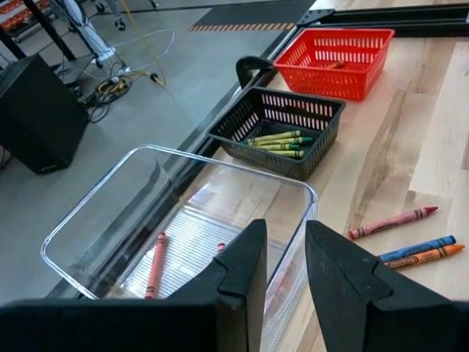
[request] In standard image coordinates, is the x value of the red crayon located at <422, 213> less than half the image width?
[reply] No
[request] If the photo were rotated a quarter turn counterclockwise, would the orange crayon located at <430, 255> end up nearer the bottom or top?
[reply] Top
